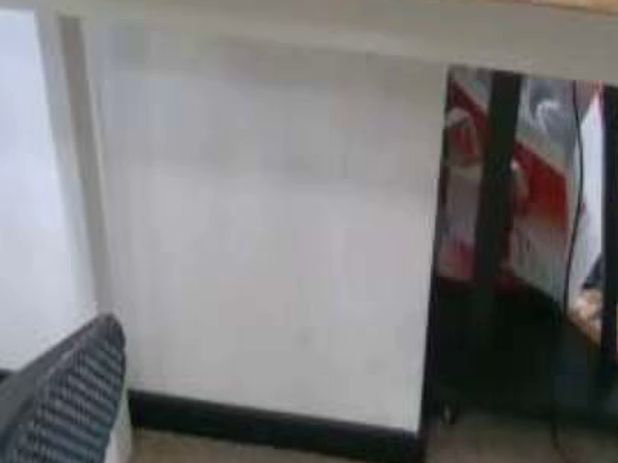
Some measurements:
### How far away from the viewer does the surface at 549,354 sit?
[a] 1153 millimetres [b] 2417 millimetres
[a] 1153 millimetres

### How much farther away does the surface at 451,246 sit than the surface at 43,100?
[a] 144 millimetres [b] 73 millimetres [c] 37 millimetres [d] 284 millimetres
[d] 284 millimetres

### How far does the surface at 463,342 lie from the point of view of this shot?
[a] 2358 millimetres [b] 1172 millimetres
[b] 1172 millimetres

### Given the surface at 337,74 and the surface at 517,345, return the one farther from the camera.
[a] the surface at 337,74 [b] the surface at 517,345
[b] the surface at 517,345

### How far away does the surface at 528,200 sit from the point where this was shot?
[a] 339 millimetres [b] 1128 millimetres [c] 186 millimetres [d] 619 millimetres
[b] 1128 millimetres

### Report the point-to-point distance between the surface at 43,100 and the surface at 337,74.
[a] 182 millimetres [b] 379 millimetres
[b] 379 millimetres

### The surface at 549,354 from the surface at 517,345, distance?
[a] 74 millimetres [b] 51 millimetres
[b] 51 millimetres

